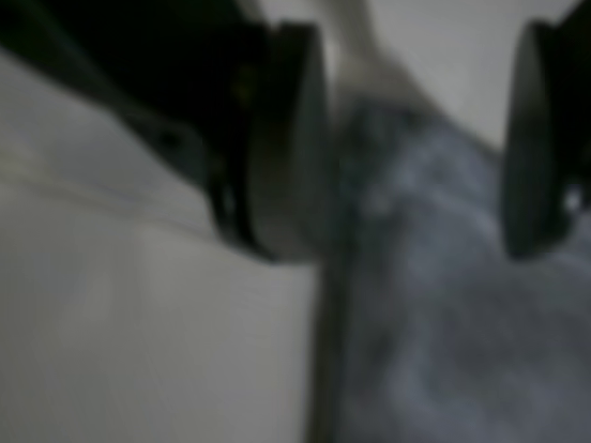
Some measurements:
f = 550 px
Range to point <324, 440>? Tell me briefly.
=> The camera is 4.6 inches from point <324, 440>.
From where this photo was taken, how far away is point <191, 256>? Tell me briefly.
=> Around 4.4 inches.
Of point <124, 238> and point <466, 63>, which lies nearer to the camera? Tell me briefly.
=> Pretty sure it's point <124, 238>.
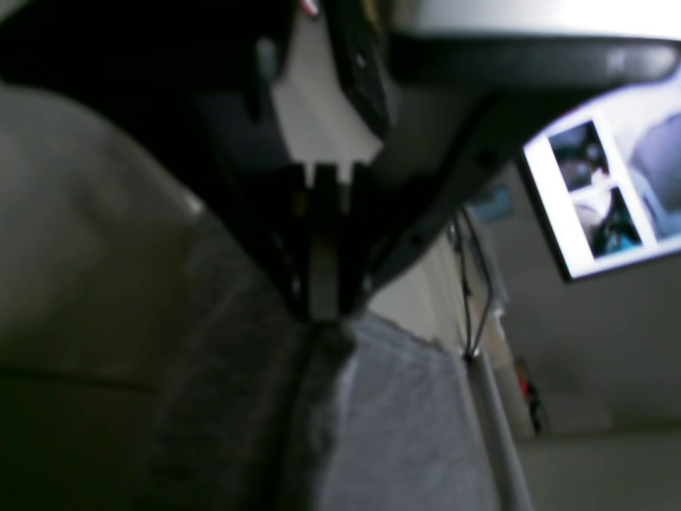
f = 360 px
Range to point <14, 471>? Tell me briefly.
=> The camera is 3.4 inches from point <14, 471>.
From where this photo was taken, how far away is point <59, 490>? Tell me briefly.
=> Around 3.6 inches.
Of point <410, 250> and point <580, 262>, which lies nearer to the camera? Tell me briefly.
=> Pretty sure it's point <410, 250>.
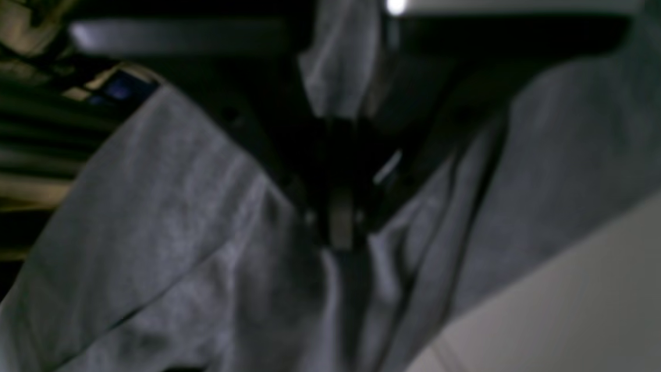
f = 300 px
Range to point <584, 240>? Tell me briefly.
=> The camera is 3.8 inches from point <584, 240>.
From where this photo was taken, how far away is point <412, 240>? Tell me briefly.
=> Around 4.8 inches.
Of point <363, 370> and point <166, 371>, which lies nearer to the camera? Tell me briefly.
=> Pretty sure it's point <363, 370>.
